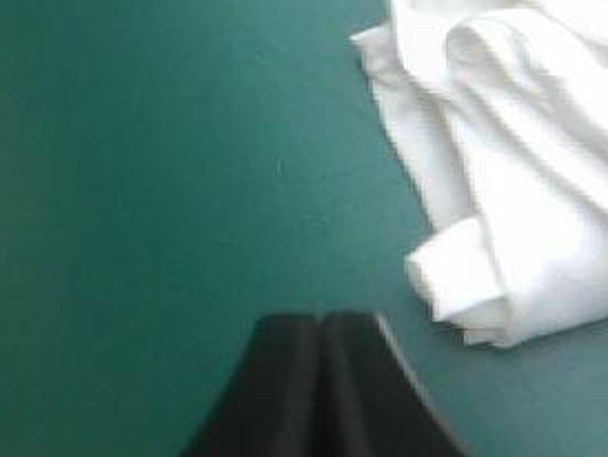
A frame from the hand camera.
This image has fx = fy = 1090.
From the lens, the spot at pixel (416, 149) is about 402 mm away.
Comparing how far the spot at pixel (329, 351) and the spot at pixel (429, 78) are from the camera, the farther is the spot at pixel (429, 78).
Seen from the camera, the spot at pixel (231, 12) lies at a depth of 427 mm.
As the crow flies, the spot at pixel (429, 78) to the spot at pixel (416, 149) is 27 mm.
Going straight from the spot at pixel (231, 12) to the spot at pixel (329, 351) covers 337 mm.
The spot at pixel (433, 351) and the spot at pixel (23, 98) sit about 188 mm from each other.
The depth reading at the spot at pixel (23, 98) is 435 mm.
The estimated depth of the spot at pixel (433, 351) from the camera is 394 mm.
